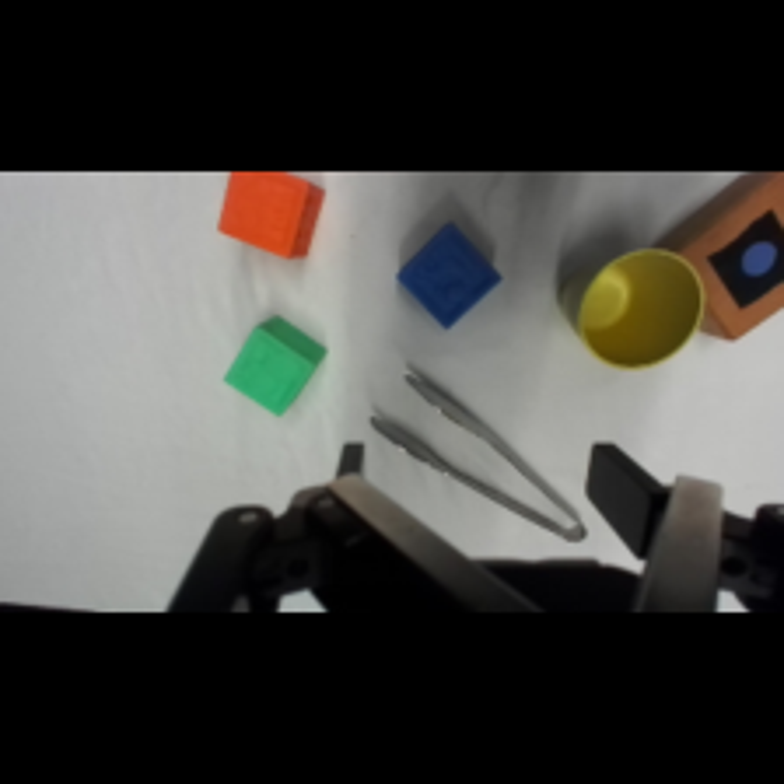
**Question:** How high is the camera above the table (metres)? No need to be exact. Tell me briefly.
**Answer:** The camera is at 0.37 meters.

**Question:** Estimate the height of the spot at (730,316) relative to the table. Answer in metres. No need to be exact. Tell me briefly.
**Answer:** It's 0.04 meters up.

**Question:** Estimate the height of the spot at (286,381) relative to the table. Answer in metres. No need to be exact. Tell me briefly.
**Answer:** It's 0.05 meters up.

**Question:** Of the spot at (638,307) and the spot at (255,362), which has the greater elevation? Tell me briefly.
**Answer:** The spot at (255,362) is higher.

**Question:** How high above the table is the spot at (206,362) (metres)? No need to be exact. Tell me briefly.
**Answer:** Its height is 0.00 meters.

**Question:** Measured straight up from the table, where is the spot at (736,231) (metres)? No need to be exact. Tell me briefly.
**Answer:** Its height is 0.04 meters.

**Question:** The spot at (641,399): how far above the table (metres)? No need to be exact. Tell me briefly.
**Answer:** Its height is 0.00 meters.

